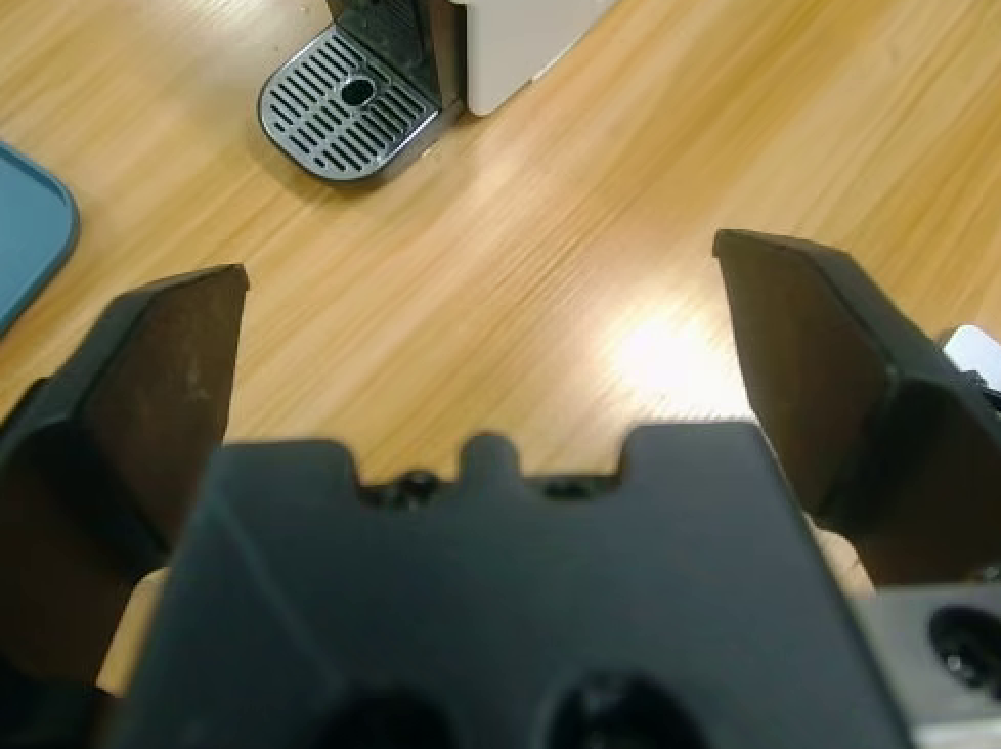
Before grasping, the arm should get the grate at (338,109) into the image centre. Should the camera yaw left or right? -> Left.
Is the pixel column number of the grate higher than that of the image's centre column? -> No.
